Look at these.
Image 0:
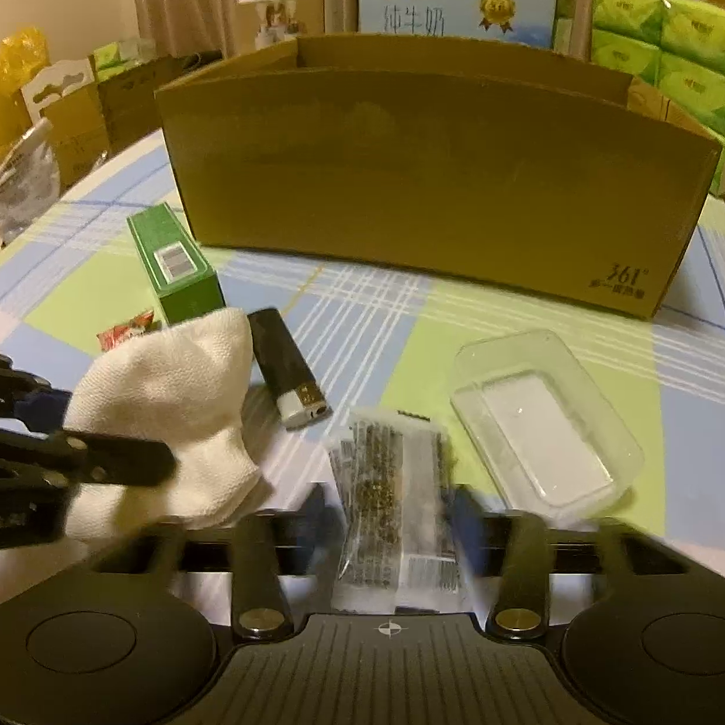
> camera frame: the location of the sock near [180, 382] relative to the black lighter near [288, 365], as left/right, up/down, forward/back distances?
left: 30 mm / down: 9 mm / back: 59 mm
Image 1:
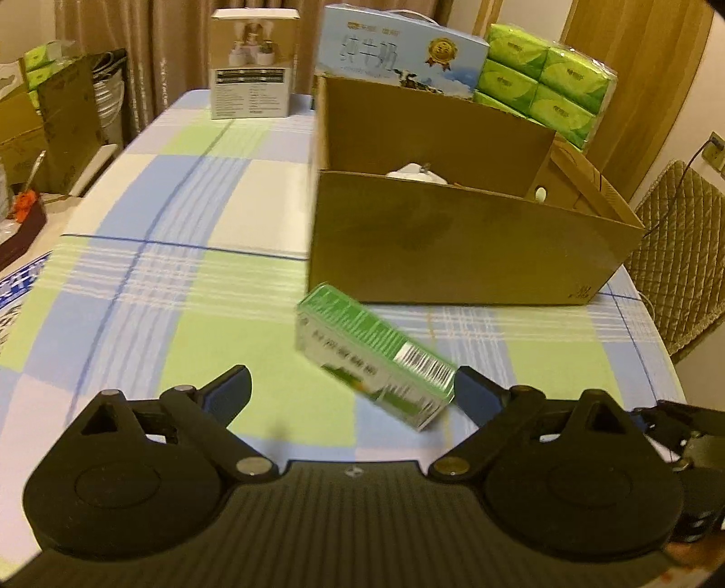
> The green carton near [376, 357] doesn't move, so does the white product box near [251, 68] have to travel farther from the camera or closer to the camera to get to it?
closer
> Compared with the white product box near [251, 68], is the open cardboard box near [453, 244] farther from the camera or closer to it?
closer
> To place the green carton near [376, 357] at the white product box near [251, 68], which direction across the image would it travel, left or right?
left
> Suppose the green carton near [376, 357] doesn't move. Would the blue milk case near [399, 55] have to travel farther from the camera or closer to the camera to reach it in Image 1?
closer
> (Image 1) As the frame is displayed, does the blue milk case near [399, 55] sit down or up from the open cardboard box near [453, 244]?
up
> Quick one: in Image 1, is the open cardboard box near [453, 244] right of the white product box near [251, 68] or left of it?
right
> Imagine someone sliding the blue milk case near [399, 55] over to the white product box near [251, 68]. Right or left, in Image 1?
left
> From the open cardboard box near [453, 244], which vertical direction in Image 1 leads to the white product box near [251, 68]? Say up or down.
up
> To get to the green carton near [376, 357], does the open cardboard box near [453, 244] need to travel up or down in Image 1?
down
